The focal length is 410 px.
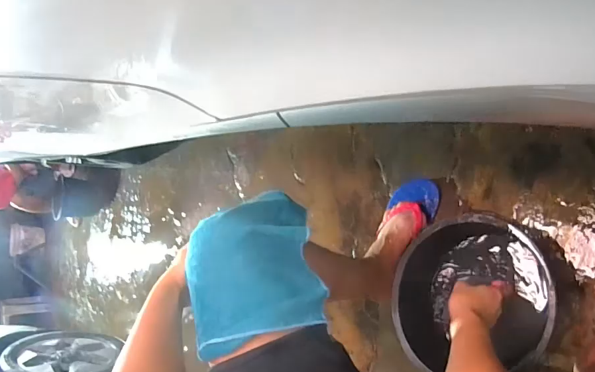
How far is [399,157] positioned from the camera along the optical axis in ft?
2.976

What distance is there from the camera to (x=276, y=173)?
45.68 inches

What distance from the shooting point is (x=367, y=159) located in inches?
38.27

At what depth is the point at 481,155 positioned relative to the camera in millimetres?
770

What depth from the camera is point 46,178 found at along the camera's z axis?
198.8cm

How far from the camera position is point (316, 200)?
1.053m

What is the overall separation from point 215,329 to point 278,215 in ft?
0.650

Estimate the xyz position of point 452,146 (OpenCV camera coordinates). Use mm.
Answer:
(323, -93, 815)

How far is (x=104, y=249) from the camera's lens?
1.946m

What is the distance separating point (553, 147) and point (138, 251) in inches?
62.65

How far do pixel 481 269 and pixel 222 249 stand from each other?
45.1 cm

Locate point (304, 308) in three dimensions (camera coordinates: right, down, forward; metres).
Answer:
(0.010, 0.157, 0.510)

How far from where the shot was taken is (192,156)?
1463 millimetres

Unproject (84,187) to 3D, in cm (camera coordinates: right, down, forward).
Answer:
(-113.7, -3.0, 199.3)

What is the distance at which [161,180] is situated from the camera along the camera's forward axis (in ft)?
5.327
